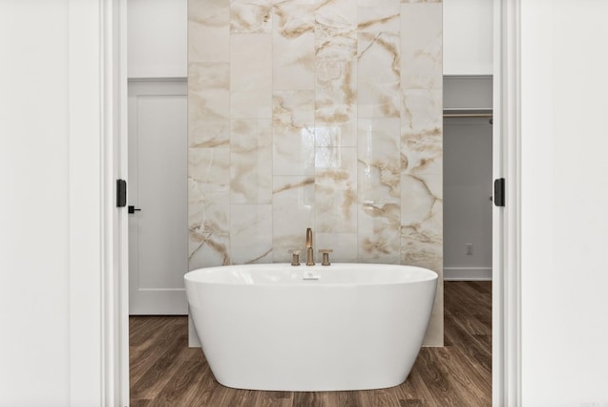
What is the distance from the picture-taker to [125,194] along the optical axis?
4.77ft

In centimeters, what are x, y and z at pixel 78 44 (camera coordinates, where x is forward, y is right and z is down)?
(134, -59, -42)

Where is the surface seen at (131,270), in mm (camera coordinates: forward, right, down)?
(4259, -1448, 564)

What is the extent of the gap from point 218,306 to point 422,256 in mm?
1471

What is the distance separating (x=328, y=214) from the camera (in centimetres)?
337

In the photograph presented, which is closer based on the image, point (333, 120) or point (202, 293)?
point (202, 293)

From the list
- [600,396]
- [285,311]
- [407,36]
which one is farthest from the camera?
[407,36]

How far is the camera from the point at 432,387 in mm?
2663

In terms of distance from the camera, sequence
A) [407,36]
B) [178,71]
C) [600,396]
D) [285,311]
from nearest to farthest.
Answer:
1. [600,396]
2. [285,311]
3. [407,36]
4. [178,71]

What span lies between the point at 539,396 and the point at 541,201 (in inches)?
20.1

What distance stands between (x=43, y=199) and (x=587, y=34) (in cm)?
144

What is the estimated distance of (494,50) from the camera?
1.43 metres

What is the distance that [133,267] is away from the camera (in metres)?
4.28

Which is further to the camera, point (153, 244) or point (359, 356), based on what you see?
point (153, 244)

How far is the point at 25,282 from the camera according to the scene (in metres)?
1.24

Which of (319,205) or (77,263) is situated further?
(319,205)

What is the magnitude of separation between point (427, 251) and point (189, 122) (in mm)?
1788

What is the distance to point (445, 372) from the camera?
2894 millimetres

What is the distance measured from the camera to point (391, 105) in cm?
335

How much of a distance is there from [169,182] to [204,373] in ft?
6.23

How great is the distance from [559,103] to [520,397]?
0.77 m

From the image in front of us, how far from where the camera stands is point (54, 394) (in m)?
1.32

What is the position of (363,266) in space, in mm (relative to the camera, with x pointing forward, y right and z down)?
(3160, 368, 389)
